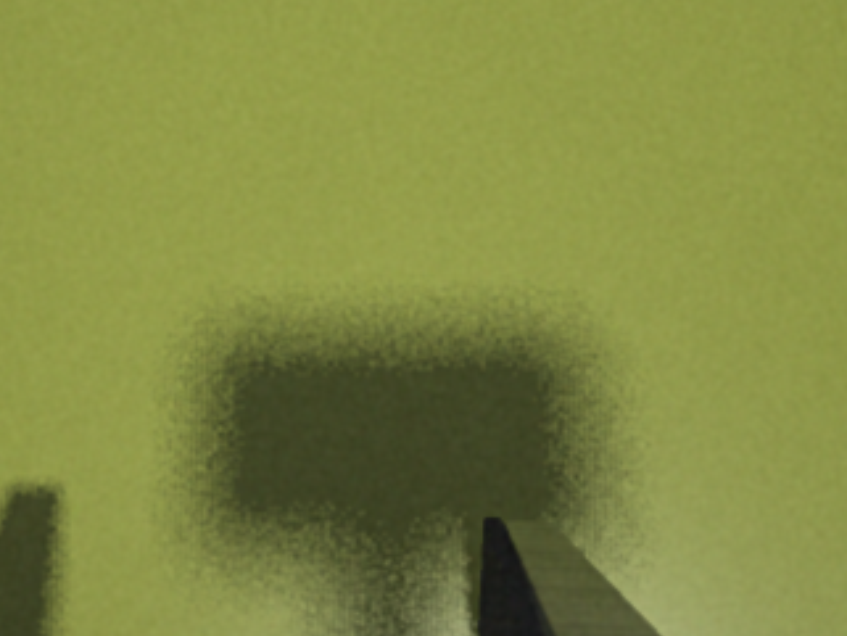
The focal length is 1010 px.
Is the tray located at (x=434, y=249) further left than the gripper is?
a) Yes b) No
b
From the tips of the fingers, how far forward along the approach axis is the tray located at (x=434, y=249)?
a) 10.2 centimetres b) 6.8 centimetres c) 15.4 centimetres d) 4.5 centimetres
d
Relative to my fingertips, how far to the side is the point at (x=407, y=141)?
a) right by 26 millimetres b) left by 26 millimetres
a
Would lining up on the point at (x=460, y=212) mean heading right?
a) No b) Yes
b
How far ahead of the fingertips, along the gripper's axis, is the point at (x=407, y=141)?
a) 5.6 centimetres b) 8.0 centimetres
a
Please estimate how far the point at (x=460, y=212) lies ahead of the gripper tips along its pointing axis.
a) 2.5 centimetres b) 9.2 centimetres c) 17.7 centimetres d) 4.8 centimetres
d
